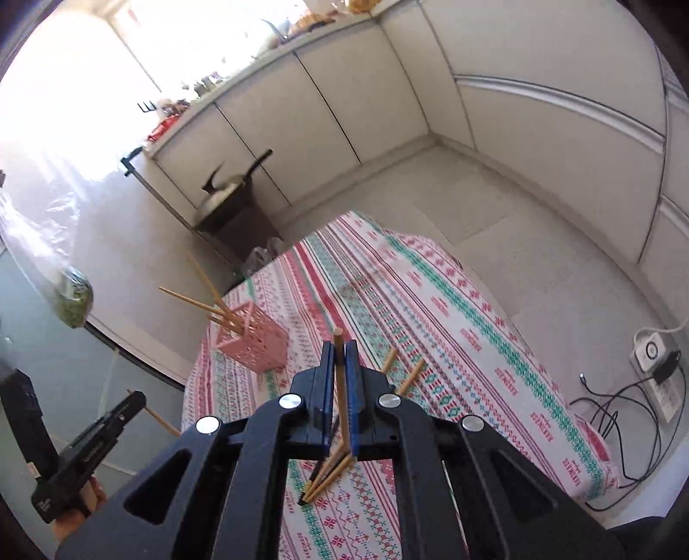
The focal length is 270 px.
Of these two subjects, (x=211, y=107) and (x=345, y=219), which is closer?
(x=345, y=219)

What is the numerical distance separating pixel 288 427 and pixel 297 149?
1.24 meters

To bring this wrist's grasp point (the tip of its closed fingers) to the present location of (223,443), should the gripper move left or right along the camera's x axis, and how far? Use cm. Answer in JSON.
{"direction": "left", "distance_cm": 3.3}

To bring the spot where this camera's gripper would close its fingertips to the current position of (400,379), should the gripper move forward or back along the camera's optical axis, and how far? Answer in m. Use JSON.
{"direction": "forward", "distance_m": 0.187}

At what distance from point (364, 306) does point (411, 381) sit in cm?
15.4

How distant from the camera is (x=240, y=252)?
1101 mm

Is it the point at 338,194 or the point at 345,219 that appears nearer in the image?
the point at 345,219

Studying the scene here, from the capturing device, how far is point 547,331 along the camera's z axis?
457 mm

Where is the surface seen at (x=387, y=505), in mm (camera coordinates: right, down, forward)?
(53, 246, 216)

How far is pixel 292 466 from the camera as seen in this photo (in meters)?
0.30

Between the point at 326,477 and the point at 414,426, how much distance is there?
293 mm

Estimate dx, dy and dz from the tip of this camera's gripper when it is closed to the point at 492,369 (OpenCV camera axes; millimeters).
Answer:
(176, 62, 132)

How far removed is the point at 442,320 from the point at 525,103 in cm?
62.2

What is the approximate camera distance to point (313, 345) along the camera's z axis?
0.42 m

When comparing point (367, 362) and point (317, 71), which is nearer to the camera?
point (367, 362)

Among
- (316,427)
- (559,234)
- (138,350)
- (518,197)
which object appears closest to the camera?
(316,427)

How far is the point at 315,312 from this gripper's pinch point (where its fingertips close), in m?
0.34

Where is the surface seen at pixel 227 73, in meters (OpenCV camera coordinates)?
(-0.713, -1.339, 1.164)

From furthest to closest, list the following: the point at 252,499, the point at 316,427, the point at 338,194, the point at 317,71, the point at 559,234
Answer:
the point at 338,194 → the point at 317,71 → the point at 559,234 → the point at 316,427 → the point at 252,499

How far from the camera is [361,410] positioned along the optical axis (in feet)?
0.23

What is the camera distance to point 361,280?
45.2cm

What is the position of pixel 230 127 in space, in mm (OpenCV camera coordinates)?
(-485, -695, 954)

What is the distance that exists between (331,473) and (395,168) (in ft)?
4.25

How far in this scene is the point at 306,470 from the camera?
287 millimetres

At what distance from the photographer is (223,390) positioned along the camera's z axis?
45.2 cm

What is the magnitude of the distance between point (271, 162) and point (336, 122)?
14.01 inches

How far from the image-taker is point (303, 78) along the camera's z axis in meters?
0.87
